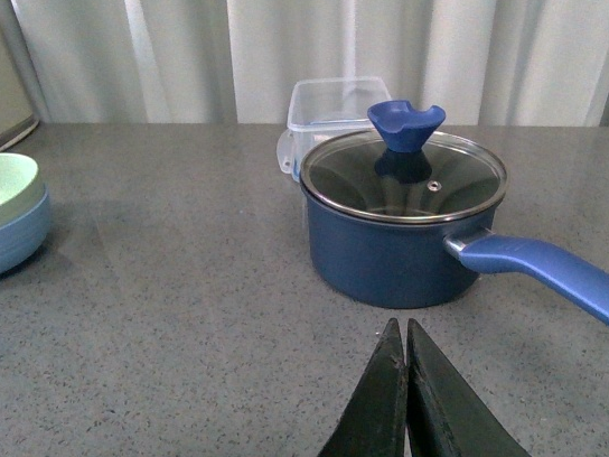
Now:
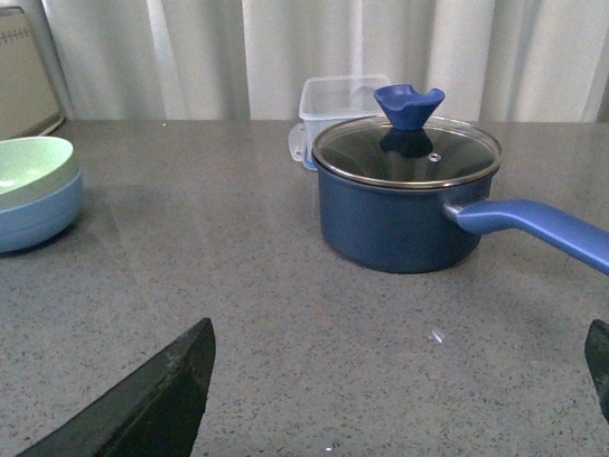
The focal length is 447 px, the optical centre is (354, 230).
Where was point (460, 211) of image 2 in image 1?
[463, 248]
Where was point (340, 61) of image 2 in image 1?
[332, 61]
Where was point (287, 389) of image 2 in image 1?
[271, 456]
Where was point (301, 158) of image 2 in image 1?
[290, 170]
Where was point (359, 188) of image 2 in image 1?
[352, 221]
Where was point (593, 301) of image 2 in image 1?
[606, 342]
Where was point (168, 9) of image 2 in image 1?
[147, 6]
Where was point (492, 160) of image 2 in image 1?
[496, 185]
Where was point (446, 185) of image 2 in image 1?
[447, 219]
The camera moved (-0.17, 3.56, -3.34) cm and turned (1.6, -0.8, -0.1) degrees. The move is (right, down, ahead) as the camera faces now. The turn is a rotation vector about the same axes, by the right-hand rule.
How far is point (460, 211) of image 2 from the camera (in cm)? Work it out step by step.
Same point in image 1: (463, 248)
Lens distortion: small
Corrected for the turn = (463, 248) rotated by (-1.6, 0.8, 0.1) degrees = (470, 261)
Disparity in y = 261 - 211 = 50 px
Pixels from centre = 261 - 230 = 31 px
Depth = (focal length · move down - pixels from centre · move ahead) / disparity = (447 · 3.56 - 31 · (-3.34)) / 50 = (1591.32 - (-103.54)) / 50 = 1694.86 / 50 = 33.9 cm
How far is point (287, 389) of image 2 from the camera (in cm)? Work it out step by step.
Same point in image 1: (271, 456)
Lens distortion: small
Corrected for the turn = (271, 456) rotated by (-1.6, 0.8, 0.1) degrees = (276, 471)
Disparity in y = 471 - 389 = 82 px
Pixels from centre = 471 - 230 = 241 px
Depth = (focal length · move down - pixels from centre · move ahead) / disparity = (447 · 3.56 - 241 · (-3.34)) / 82 = (1591.32 - (-804.94)) / 82 = 2396.26 / 82 = 29.2 cm
